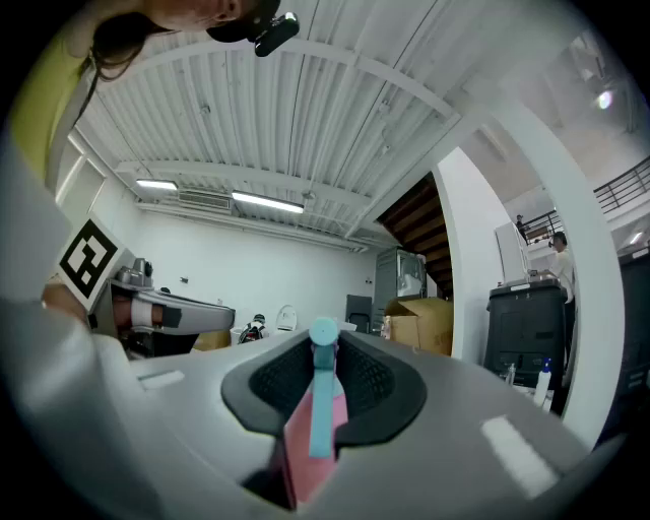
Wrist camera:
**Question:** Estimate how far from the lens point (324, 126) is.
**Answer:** Around 1.37 metres.

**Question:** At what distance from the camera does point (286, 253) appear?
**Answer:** Roughly 3.44 metres from the viewpoint.

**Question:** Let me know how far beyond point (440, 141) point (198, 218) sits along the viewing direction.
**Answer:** About 1.98 metres.

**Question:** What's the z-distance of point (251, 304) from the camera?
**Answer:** Estimated at 2.91 metres.

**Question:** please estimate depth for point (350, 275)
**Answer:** Looks like 3.73 metres.

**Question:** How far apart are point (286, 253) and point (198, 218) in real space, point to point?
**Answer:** About 2.39 metres.

